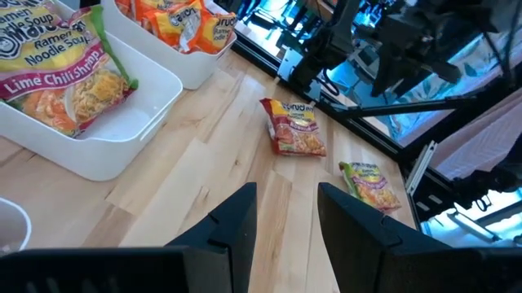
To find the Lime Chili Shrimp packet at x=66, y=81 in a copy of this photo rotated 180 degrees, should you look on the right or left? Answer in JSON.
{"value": "right"}

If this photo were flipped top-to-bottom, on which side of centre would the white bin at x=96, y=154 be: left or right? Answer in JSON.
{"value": "left"}

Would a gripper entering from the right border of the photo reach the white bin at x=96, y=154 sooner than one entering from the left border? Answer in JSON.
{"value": "no"}

